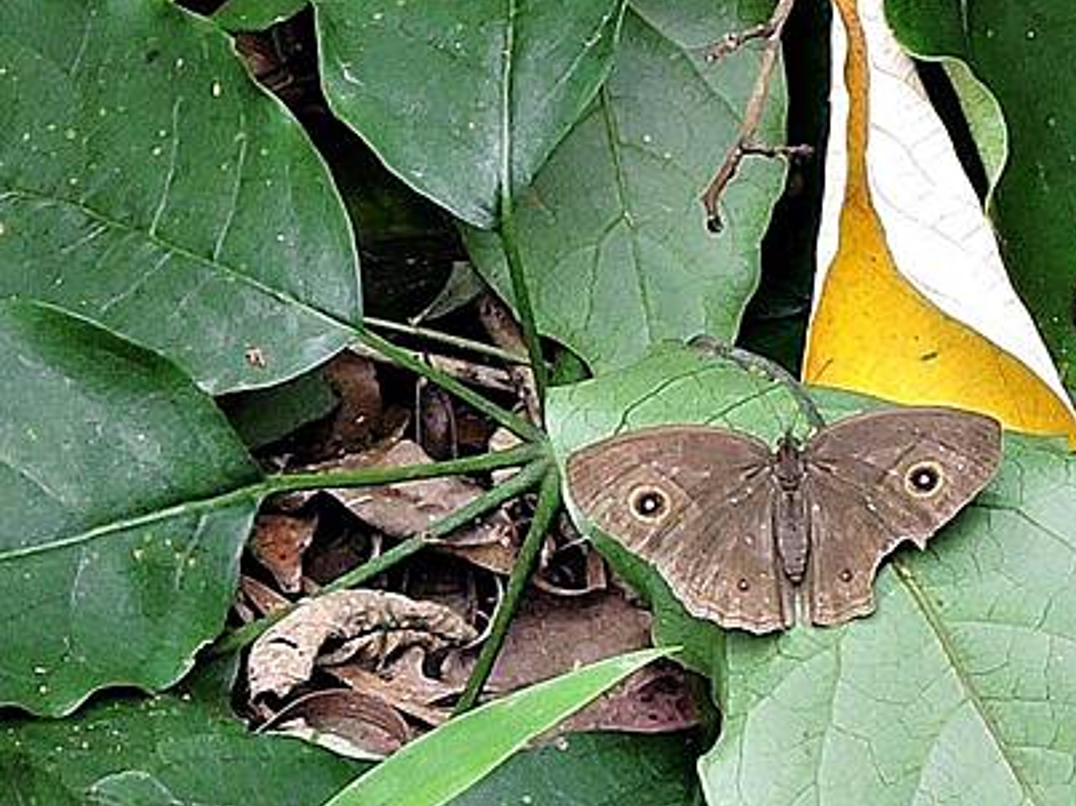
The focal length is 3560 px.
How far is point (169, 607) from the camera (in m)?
0.401
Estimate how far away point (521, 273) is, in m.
0.410
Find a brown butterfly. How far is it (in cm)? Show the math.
Position in the image: (783, 505)
Opposite edges: (596, 527), (991, 473)
Size in the image = √((991 - 596)² + (527 - 473)²) = 399 px
Real size ≈ 4.1 cm
Distance = focal length · real size / size in the image = 3560 · 4.1 / 399 = 36.6 cm
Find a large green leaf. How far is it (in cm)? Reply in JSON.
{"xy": [946, 700], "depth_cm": 36.3}
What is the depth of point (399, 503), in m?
0.439
